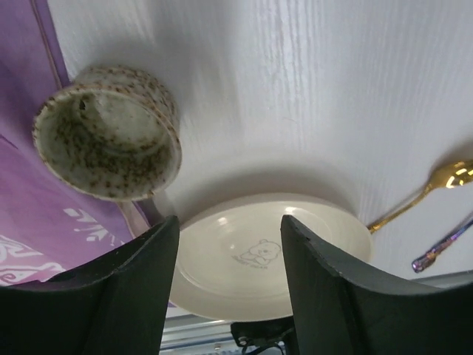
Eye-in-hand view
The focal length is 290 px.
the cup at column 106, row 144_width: 6.9 centimetres
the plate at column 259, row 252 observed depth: 28.7 centimetres
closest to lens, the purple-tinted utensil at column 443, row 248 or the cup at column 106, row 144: the cup
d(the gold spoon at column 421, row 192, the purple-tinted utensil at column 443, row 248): 10.6 centimetres
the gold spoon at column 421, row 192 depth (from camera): 25.0 centimetres
